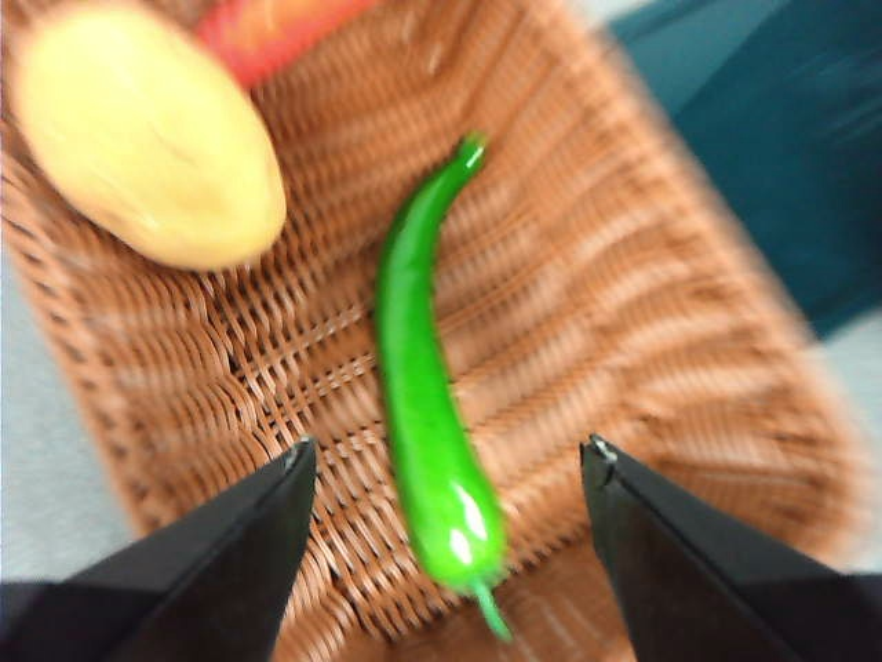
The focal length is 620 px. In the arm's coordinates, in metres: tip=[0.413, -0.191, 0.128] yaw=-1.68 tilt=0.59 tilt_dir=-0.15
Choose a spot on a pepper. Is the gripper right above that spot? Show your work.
Pepper: pixel (423, 402)
Spot straight below the gripper: (445, 466)
Error right in the picture ≈ -0.007 m
Error up in the picture ≈ 0.021 m
Picture right, in the arm's axes = (cos(yaw), sin(yaw)) = (cos(-1.68), sin(-1.68)) = (-0.109, -0.994)
Picture up, in the arm's axes = (-sin(yaw), cos(yaw)) = (0.994, -0.109)
Move = error right × picture right + error up × picture up = -0.007 × (-0.109, -0.994) + 0.021 × (0.994, -0.109) = (0.022, 0.005) m
Target = tip + move = (0.413, -0.191) + (0.022, 0.005) = (0.435, -0.186) m
Distance to move = √(0.022² + 0.005²) = 0.023 m
Lined up (within 0.02 m)? 0.023 ≥ 0.02, so no
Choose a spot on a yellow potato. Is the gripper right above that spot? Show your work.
Yellow potato: pixel (145, 139)
Spot straight below the gripper: (445, 466)
Error right in the picture ≈ -0.090 m
Error up in the picture ≈ 0.096 m
Picture right, in the arm's axes = (cos(yaw), sin(yaw)) = (cos(-1.68), sin(-1.68)) = (-0.109, -0.994)
Picture up, in the arm's axes = (-sin(yaw), cos(yaw)) = (0.994, -0.109)
Move = error right × picture right + error up × picture up = -0.090 × (-0.109, -0.994) + 0.096 × (0.994, -0.109) = (0.105, 0.079) m
Target = tip + move = (0.413, -0.191) + (0.105, 0.079) = (0.518, -0.112) m
Distance to move = √(0.105² + 0.079²) = 0.131 m
Lined up (within 0.02 m)? 0.131 ≥ 0.02, so no
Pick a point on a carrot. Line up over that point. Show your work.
Carrot: pixel (268, 24)
Spot straight below the gripper: (445, 466)
Error right in the picture ≈ -0.065 m
Error up in the picture ≈ 0.160 m
Picture right, in the arm's axes = (cos(yaw), sin(yaw)) = (cos(-1.68), sin(-1.68)) = (-0.109, -0.994)
Picture up, in the arm's axes = (-sin(yaw), cos(yaw)) = (0.994, -0.109)
Move = error right × picture right + error up × picture up = -0.065 × (-0.109, -0.994) + 0.160 × (0.994, -0.109) = (0.166, 0.047) m
Target = tip + move = (0.413, -0.191) + (0.166, 0.047) = (0.579, -0.144) m
Distance to move = √(0.166² + 0.047²) = 0.173 m
Lined up before moving (within 0.02 m)? 0.173 ≥ 0.02, so no
